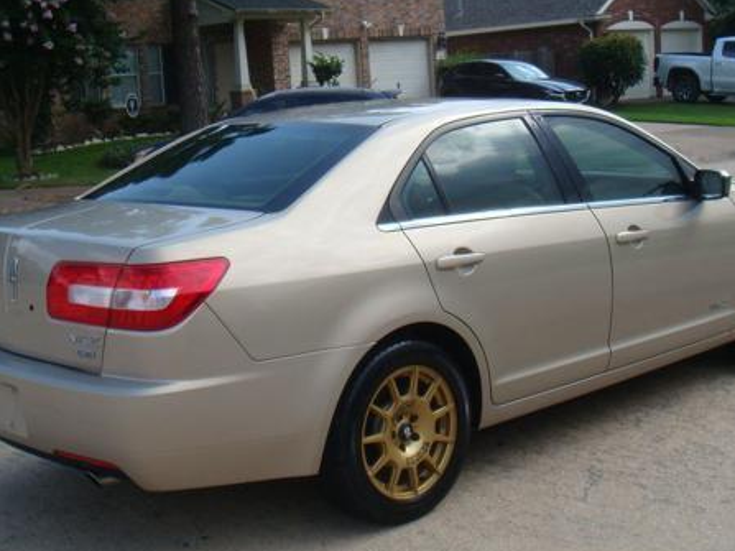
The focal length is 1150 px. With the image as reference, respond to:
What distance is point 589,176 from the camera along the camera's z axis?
535 centimetres

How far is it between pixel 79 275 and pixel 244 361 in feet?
2.09

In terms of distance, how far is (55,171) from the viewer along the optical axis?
2202cm

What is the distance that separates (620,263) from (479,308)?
0.96m

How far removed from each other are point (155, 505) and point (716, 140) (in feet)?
71.0

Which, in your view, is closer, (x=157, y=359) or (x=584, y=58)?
(x=157, y=359)

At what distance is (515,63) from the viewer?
30.1 m

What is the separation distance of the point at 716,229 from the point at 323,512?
2520 millimetres

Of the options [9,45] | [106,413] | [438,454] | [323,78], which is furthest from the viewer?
[323,78]

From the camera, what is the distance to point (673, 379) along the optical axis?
6.27 metres

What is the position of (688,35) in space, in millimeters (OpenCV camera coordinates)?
(11512, -8620, 41302)

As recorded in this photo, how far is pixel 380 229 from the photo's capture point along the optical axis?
171 inches

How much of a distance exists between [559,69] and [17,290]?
3630 cm

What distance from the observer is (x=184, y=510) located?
4681 millimetres

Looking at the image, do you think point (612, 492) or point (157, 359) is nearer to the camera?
point (157, 359)

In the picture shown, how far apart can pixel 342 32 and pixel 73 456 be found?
29.4 metres

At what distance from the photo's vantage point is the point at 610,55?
1341 inches

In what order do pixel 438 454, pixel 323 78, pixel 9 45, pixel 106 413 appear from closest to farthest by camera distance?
pixel 106 413 < pixel 438 454 < pixel 9 45 < pixel 323 78

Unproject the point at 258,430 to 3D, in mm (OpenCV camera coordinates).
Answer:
(-372, 530, 3948)

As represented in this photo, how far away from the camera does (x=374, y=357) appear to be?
4223mm

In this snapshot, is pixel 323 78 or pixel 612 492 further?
pixel 323 78

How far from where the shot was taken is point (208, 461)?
3899mm

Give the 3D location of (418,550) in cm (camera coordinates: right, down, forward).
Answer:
(19, 100, 421)
